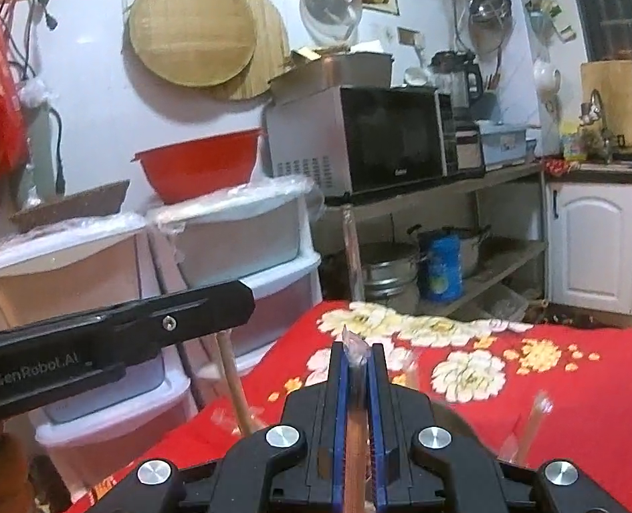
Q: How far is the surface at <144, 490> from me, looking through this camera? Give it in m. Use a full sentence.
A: From where the picture was taken, the surface at <144, 490> is about 0.064 metres away.
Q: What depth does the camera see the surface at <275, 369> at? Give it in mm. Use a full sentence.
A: The surface at <275, 369> appears at a camera distance of 668 millimetres.
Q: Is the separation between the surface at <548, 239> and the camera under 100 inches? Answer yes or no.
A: Yes
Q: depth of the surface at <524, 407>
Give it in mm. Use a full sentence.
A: The camera is separated from the surface at <524, 407> by 442 millimetres.
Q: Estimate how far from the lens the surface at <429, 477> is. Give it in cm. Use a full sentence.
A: The camera is separated from the surface at <429, 477> by 7.0 centimetres.
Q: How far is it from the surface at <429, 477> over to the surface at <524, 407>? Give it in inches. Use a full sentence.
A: The straight-line distance between the surface at <429, 477> and the surface at <524, 407> is 18.3 inches.
